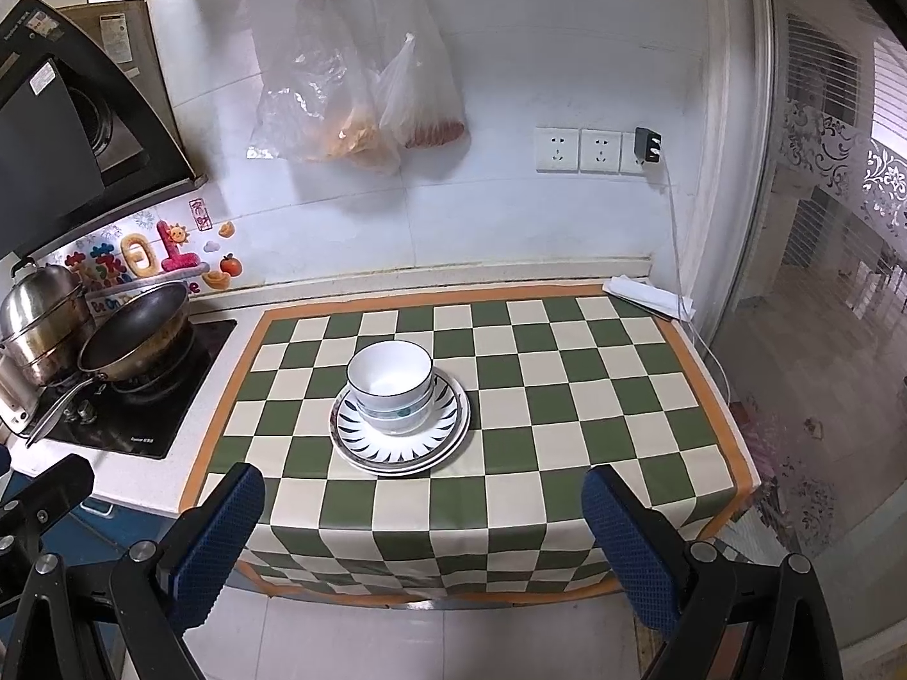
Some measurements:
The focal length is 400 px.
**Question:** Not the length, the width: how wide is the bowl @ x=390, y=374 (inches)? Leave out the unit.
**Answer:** 4.5

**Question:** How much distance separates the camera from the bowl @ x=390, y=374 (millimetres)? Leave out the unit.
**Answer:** 534

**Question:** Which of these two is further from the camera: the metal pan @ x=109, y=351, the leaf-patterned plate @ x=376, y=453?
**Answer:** metal pan

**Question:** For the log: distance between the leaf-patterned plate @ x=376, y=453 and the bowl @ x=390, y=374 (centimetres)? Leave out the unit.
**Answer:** 10.9

